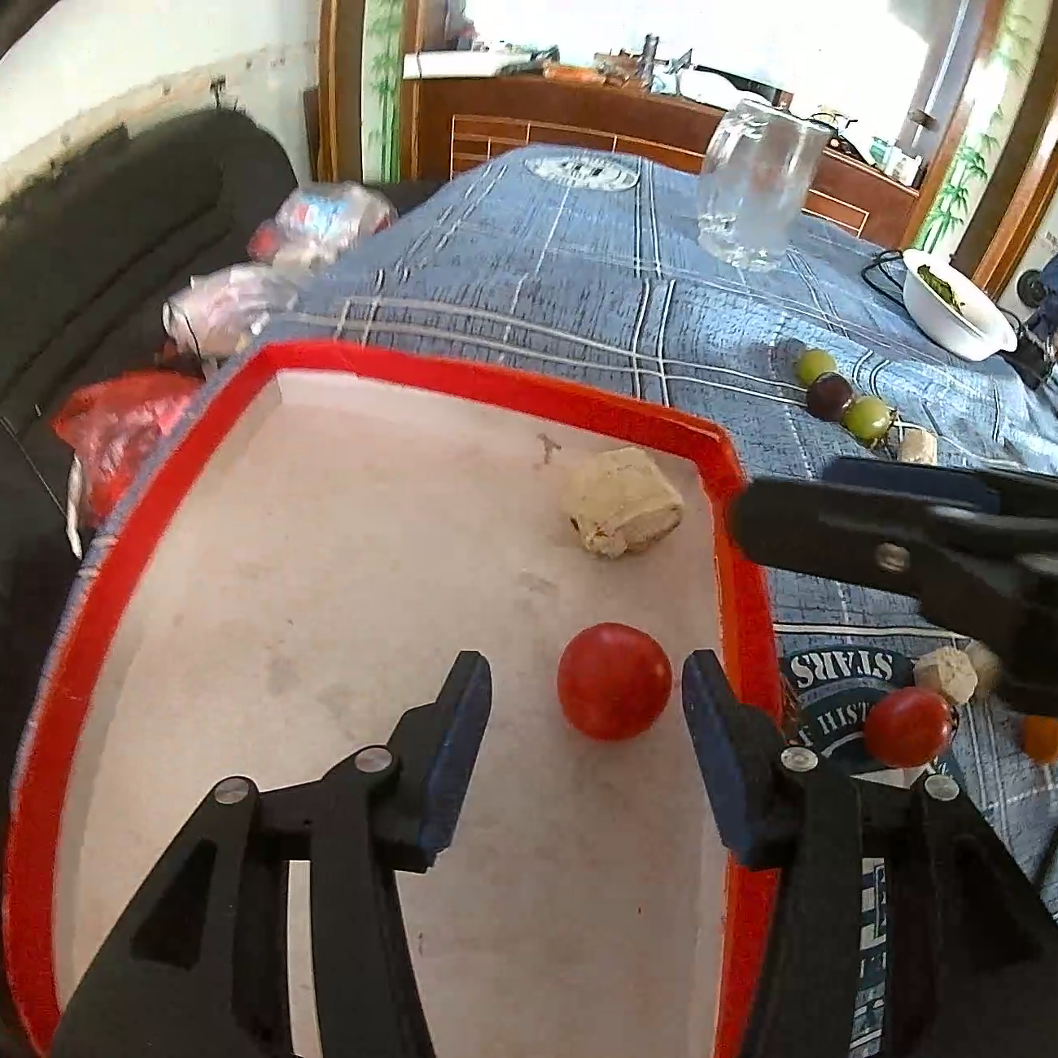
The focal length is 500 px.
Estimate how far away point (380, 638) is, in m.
0.14
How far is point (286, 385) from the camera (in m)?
0.18
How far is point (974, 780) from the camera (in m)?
0.15
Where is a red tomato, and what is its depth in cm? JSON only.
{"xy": [612, 674], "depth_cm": 12.6}
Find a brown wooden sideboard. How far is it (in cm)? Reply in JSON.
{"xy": [463, 123], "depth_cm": 83.5}
